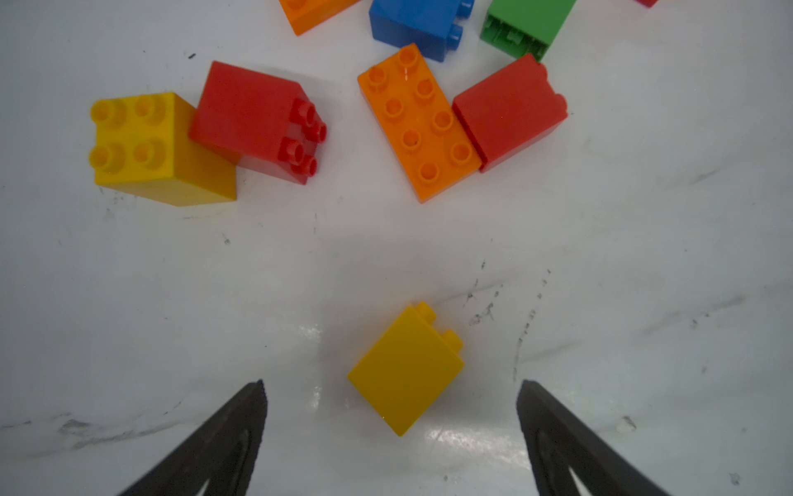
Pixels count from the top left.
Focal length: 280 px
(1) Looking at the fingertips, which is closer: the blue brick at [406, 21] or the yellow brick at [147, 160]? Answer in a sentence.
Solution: It would be the yellow brick.
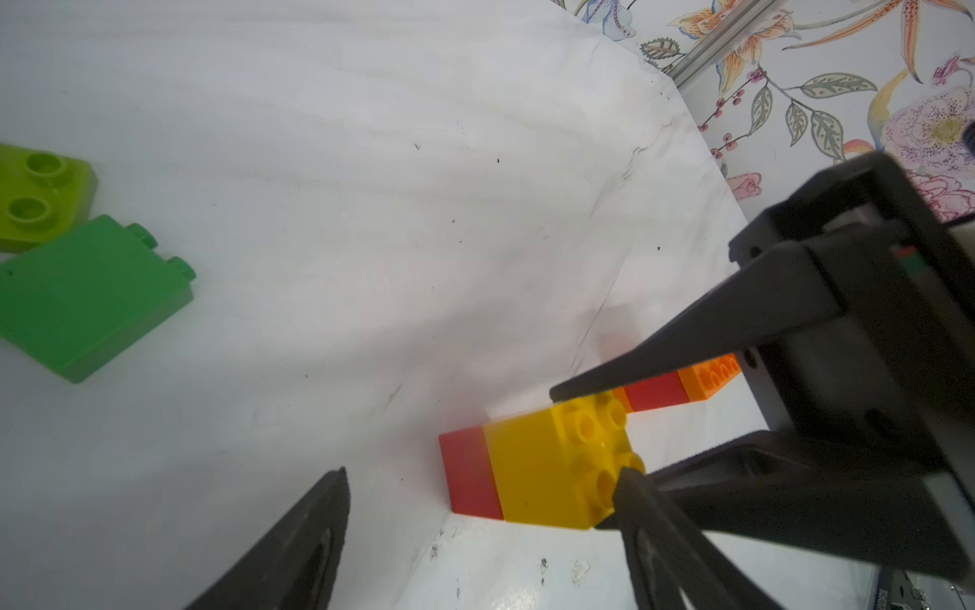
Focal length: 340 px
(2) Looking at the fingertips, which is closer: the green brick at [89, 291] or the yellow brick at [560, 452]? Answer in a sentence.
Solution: It would be the yellow brick.
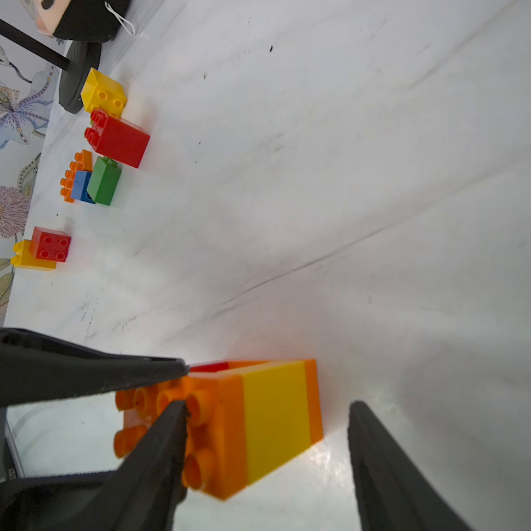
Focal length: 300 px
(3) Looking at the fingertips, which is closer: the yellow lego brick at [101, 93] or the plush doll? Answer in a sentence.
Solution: It would be the yellow lego brick.
